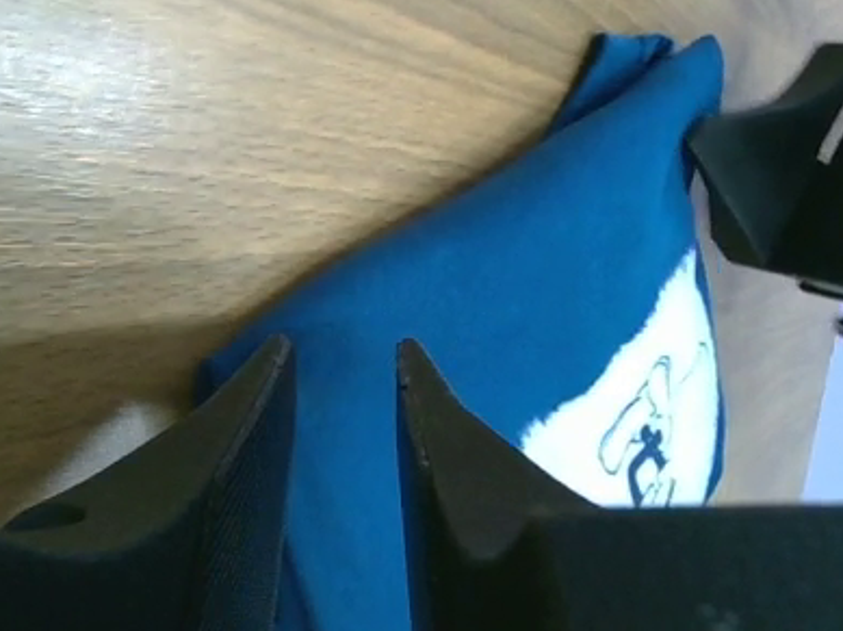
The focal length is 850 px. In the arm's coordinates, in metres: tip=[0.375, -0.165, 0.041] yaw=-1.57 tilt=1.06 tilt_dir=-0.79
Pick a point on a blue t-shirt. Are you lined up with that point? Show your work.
Blue t-shirt: at (551, 291)
Where the gripper would land, going straight down: (259, 333)
Error right in the image: about 0.084 m
Error up in the image: about -0.006 m, after correcting for the viewing angle (in raw pixels, the point is above the landing spot)
Image right, in the arm's axes = (cos(yaw), sin(yaw)) = (cos(-1.57), sin(-1.57)) = (0.001, -1.000)
Image up, in the arm's axes = (-sin(yaw), cos(yaw)) = (1.000, 0.001)
Move = error right * image right + error up * image up = 0.084 * (0.001, -1.000) + (-0.006) * (1.000, 0.001) = (-0.006, -0.084) m
Target = tip + move = (0.375, -0.165) + (-0.006, -0.084) = (0.369, -0.249) m
Distance to move = sqrt((-0.006)^2 + (-0.084)^2) = 0.084 m
Lined up (within 0.02 m)? 0.084 >= 0.02, so no
